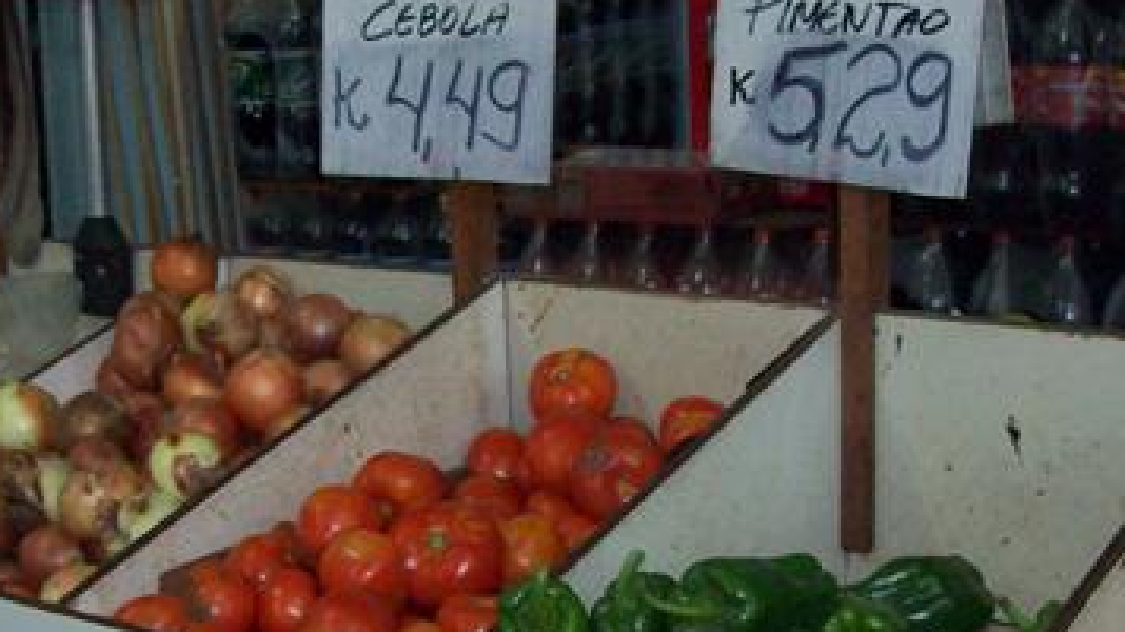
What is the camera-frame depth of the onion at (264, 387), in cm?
241.4
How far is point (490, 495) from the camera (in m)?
2.167
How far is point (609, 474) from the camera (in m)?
2.139
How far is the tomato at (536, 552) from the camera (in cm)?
201.2
